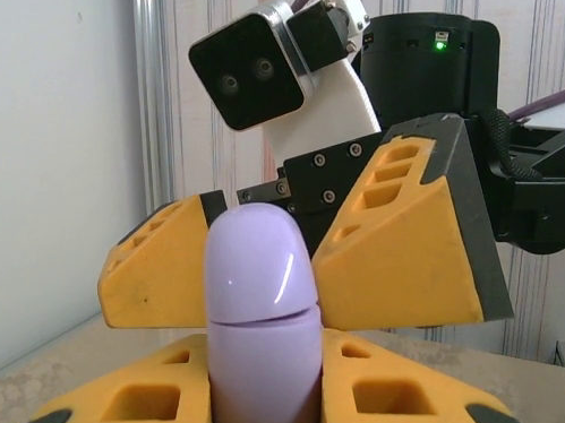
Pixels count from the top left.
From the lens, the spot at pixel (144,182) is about 36 inches away.
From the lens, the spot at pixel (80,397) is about 3 inches away.
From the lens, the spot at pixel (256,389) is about 3 inches away.
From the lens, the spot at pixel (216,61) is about 7 inches away.
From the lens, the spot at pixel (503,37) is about 25 inches away.
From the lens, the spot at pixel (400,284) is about 4 inches away.
